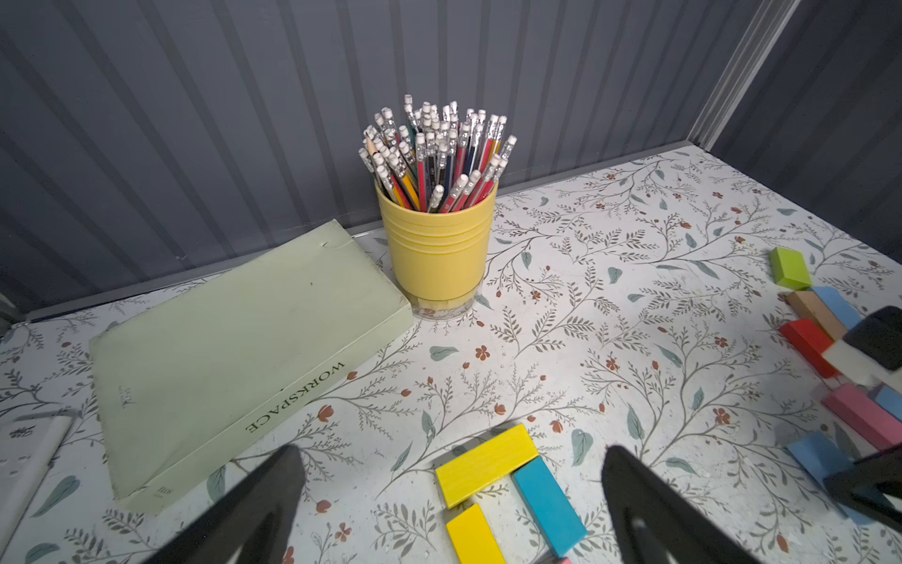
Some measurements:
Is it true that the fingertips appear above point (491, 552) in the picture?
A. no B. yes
B.
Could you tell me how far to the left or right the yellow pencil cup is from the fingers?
Left by 1.2 cm
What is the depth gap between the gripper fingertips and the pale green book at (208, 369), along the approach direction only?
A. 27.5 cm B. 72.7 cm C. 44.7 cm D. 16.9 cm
D.
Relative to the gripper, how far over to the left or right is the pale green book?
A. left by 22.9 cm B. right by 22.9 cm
A.
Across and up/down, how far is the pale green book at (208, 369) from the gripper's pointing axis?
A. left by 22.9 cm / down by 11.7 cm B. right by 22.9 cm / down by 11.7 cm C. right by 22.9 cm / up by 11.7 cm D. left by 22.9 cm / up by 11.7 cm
A.
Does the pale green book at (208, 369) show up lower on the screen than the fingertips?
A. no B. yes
A.
